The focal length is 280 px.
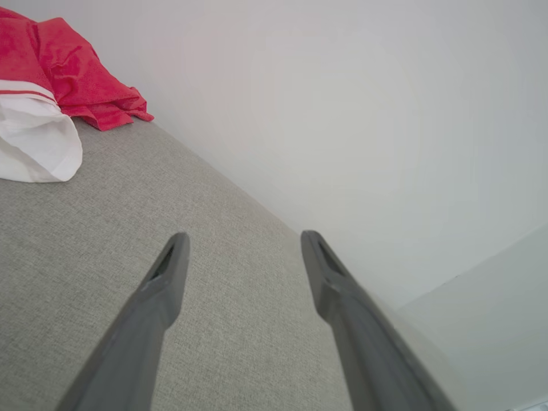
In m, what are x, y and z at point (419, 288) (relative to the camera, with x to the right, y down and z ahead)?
(0.422, 0.240, 0.852)

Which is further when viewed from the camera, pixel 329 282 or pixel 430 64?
pixel 430 64

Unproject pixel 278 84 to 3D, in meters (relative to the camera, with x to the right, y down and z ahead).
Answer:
(0.010, -0.231, 0.531)

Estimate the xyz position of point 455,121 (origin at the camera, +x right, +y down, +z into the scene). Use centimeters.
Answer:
(36.2, -16.9, 58.1)

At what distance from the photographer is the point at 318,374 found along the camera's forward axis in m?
0.284

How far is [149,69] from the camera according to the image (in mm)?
506

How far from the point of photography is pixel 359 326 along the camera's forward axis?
0.218ft

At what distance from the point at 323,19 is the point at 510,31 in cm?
33.0

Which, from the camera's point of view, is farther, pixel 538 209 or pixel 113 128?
pixel 538 209

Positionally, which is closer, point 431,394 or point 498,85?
point 431,394

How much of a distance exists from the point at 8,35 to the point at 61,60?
0.048 meters

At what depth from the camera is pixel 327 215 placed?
0.703 metres

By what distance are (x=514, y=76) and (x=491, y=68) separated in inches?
2.06

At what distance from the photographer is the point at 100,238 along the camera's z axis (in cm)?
21.9

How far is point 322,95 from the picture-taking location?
545 mm

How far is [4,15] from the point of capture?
0.792 ft

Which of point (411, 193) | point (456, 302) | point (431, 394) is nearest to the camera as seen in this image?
point (431, 394)

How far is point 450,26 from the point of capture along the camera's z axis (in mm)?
487

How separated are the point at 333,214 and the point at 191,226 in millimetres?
466

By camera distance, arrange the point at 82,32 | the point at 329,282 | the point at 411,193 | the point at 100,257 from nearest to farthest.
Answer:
the point at 329,282, the point at 100,257, the point at 82,32, the point at 411,193

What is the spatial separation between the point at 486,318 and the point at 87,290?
3.584 feet

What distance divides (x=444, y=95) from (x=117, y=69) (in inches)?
24.89

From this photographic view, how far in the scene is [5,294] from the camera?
0.506ft
